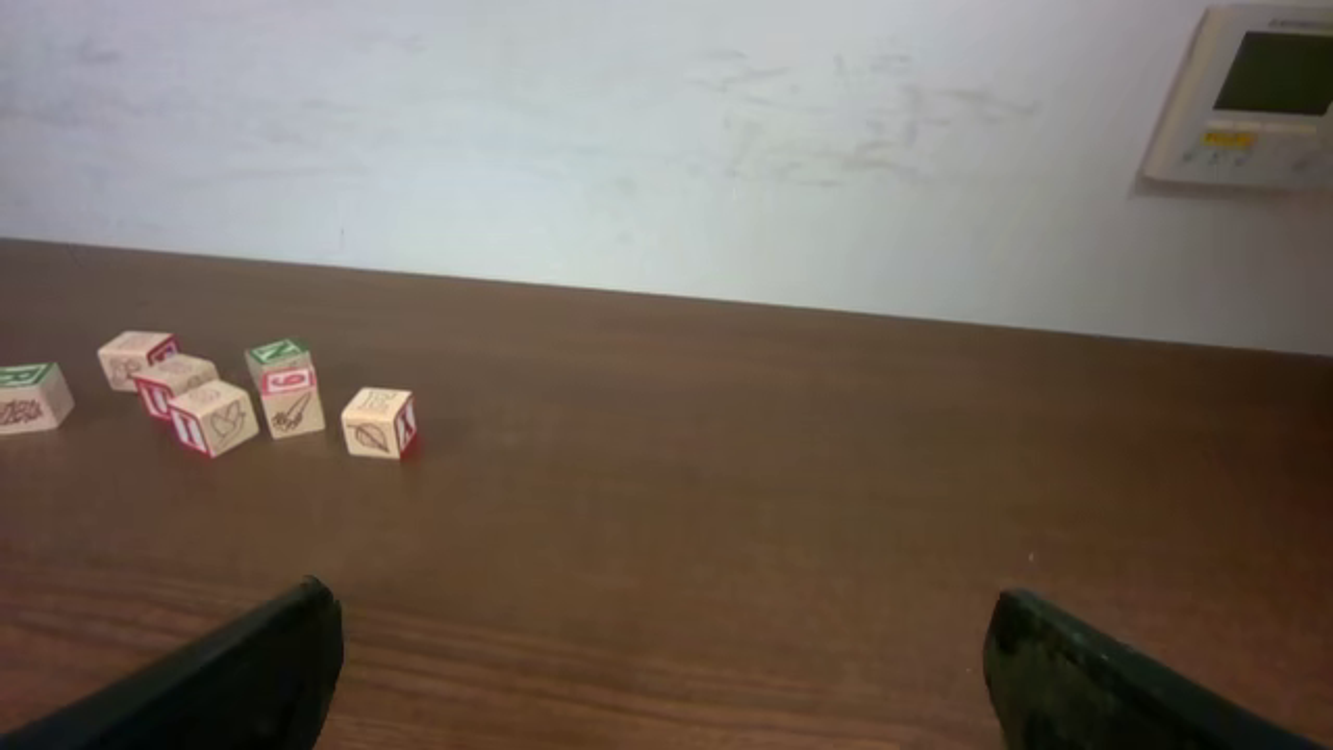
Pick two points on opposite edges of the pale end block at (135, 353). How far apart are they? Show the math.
Actual size ≈ 4.0 cm
Edge pixels: (109, 378), (156, 334)
Apparent size = √((156 - 109)² + (378 - 334)²) = 64 px
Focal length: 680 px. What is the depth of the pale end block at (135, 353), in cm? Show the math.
Distance from the camera = focal length · actual size / apparent size = 680 · 4.0 / 64 = 42.5 cm
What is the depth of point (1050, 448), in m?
0.45
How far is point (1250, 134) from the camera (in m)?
0.53
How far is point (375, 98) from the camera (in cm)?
57.2
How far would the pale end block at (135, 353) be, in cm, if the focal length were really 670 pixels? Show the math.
Distance from the camera = focal length · actual size / apparent size = 670 · 4.0 / 64 = 41.9 cm
